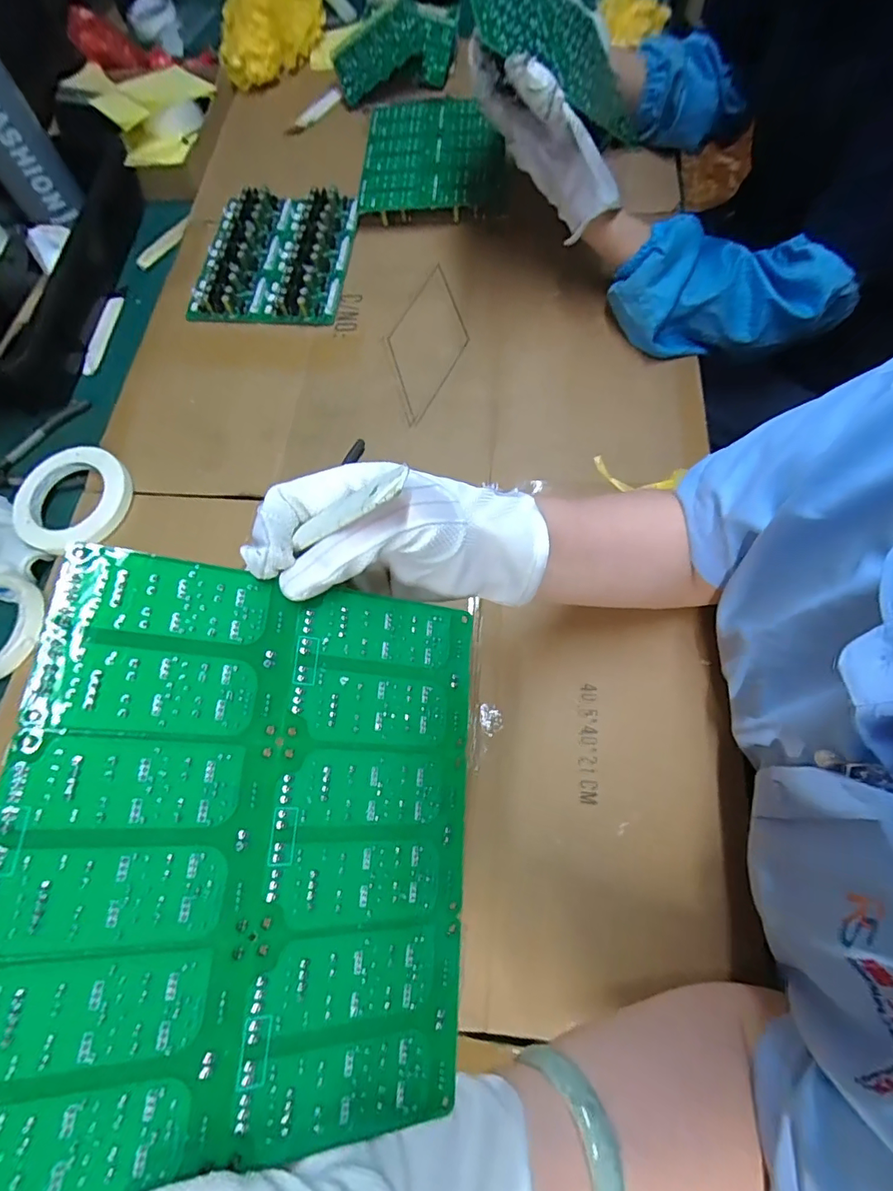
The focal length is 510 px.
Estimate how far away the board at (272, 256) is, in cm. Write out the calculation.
Opposite edges: (204, 260), (349, 260)
True size ≈ 17.3 cm
Apparent size = 349 - 204 = 145 px
Depth = focal length * true size / apparent size = 510 * 17.3 / 145 = 60.8 cm
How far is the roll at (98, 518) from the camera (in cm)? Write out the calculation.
Opposite edges: (13, 500), (132, 500)
True size ≈ 11.7 cm
Apparent size = 132 - 13 = 119 px
Depth = focal length * true size / apparent size = 510 * 11.7 / 119 = 50.1 cm
